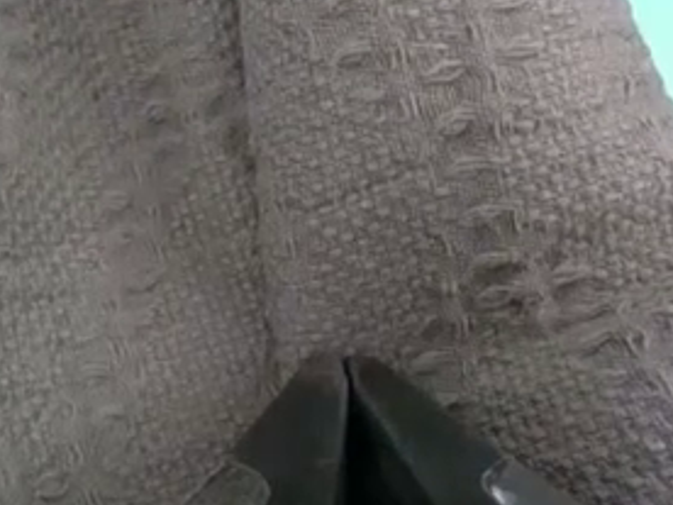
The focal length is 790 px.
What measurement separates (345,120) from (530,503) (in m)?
0.056

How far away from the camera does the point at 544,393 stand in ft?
0.326

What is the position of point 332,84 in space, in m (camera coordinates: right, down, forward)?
(-0.001, -0.022, 0.106)

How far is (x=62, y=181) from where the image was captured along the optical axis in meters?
0.119

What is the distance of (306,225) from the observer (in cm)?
10.6

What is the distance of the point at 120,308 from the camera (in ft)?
0.377

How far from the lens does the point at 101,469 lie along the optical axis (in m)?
0.110

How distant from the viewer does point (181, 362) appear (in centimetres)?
11.3

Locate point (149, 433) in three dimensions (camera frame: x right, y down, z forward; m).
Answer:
(-0.027, 0.026, 0.111)

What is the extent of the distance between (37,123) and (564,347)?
0.275ft

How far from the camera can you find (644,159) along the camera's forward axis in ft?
0.339

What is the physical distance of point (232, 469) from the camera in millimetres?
72

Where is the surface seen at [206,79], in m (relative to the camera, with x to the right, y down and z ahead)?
(-0.020, -0.026, 0.120)

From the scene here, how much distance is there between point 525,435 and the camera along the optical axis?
100 millimetres

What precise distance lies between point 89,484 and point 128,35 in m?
0.069

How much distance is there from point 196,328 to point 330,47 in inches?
1.73

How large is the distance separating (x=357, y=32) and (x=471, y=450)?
0.057m

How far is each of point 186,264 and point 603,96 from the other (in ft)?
0.203
